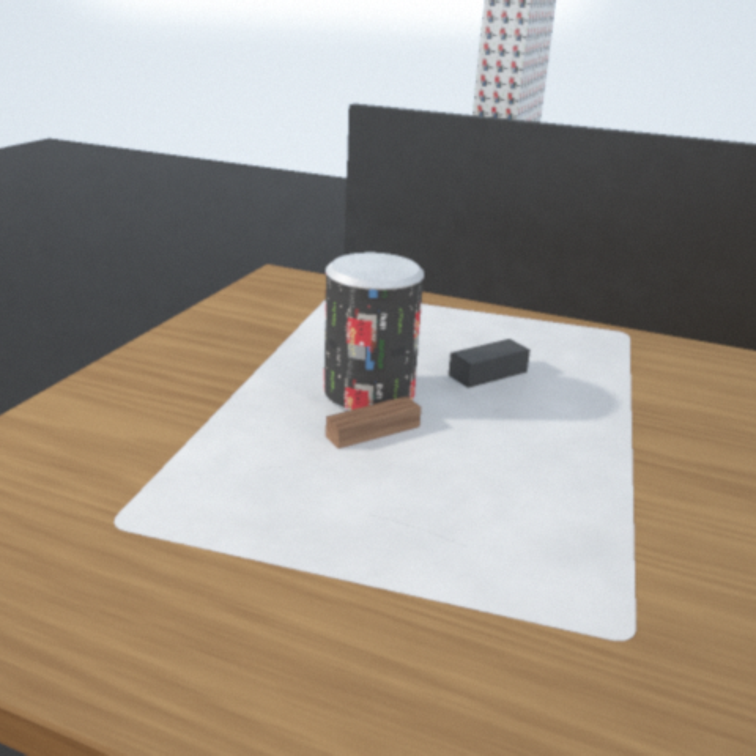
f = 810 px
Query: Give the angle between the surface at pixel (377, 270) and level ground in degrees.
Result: 0°
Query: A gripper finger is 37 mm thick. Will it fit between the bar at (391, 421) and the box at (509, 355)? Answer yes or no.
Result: Yes
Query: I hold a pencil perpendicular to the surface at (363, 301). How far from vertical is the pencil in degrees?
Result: 90°
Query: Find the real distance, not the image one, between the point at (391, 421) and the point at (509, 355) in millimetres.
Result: 147 mm
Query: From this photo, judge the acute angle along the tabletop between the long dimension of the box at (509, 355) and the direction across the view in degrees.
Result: 33°
